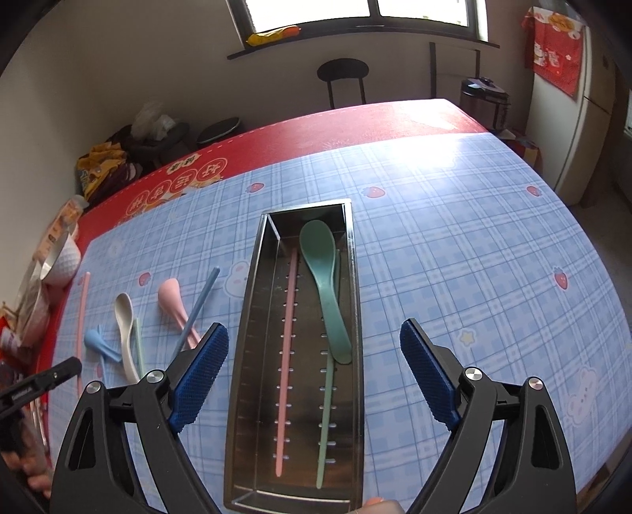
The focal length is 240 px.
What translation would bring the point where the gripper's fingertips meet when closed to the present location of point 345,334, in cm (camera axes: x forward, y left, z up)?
(5.9, -2.6, -2.1)

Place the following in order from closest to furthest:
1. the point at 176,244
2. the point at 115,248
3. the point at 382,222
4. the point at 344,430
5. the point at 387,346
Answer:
the point at 344,430 → the point at 387,346 → the point at 382,222 → the point at 176,244 → the point at 115,248

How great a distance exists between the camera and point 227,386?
0.197 m

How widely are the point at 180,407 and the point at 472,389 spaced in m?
0.098

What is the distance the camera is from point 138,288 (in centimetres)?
29.6

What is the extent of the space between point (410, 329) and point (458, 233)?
192 mm

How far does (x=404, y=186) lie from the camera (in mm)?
298

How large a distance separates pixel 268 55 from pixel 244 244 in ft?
3.625

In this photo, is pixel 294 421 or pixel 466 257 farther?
pixel 466 257

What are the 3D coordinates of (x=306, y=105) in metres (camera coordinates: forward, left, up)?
(1.070, 0.028, 0.806)

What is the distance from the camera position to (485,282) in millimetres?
200

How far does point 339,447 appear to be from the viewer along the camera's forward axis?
5.88 inches

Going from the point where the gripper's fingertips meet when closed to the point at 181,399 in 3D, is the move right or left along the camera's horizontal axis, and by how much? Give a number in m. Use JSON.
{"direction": "left", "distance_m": 0.045}

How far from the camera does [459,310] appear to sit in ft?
0.632

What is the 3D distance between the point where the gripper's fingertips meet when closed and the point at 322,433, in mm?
102

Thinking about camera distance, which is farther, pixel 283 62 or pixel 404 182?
pixel 283 62

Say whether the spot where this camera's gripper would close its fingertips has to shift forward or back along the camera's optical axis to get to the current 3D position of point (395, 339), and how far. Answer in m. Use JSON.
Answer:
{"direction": "forward", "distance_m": 0.064}

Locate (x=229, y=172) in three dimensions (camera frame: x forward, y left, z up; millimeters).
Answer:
(420, 155, 170)

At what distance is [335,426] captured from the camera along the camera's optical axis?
161 millimetres

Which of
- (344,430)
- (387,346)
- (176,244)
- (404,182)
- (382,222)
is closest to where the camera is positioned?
(344,430)

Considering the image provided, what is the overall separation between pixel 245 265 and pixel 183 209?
206 millimetres

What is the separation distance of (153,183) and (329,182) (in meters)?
0.463

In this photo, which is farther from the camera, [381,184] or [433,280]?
[381,184]

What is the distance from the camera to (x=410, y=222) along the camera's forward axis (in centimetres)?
26.2

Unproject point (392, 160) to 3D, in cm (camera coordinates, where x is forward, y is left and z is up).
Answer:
(33.8, -12.3, 15.7)

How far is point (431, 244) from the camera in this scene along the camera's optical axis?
23.9 cm

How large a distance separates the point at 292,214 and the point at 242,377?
169mm
